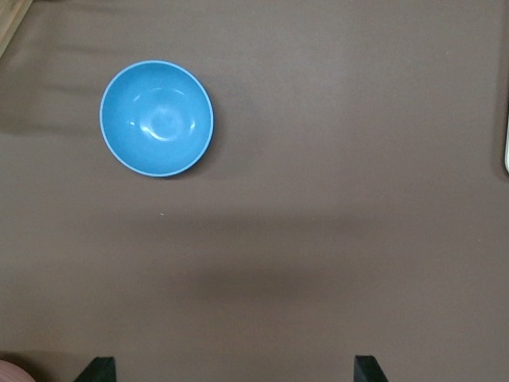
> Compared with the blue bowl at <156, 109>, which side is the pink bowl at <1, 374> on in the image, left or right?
Left.
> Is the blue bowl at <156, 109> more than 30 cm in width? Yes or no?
No.
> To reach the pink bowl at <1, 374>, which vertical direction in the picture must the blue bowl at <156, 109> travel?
Down.
